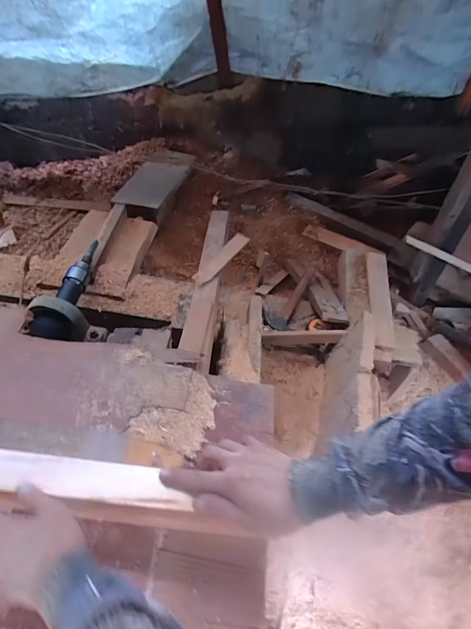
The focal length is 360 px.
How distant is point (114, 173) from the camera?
184.7 cm

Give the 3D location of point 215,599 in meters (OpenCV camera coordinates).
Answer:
(-0.024, 0.339, 0.391)

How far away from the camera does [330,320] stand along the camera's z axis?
95.0cm

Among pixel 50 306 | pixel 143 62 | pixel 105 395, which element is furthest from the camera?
pixel 143 62

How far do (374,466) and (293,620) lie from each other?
28.63 inches

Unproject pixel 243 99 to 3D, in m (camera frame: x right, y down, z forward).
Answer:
(0.021, -0.912, 1.669)

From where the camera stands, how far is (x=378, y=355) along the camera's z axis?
907 millimetres

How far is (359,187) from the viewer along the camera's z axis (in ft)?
5.828

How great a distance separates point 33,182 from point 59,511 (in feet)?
6.096

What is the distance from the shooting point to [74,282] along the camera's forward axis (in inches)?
35.11

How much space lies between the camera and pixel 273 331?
952 mm

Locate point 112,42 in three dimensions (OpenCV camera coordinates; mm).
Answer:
(-471, -1003, 1438)

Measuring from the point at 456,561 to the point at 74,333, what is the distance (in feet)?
3.599

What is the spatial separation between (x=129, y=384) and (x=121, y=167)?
1555 millimetres

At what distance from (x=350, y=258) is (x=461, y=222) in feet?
1.181

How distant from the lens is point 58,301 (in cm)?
79.5

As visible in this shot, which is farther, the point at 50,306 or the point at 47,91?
the point at 47,91

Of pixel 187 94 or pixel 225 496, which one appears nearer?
pixel 225 496

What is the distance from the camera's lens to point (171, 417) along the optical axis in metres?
0.538

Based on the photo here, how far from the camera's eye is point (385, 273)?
1045mm

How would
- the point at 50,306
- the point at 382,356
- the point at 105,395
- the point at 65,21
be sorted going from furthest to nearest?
the point at 65,21, the point at 382,356, the point at 50,306, the point at 105,395

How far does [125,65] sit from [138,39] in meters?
0.136
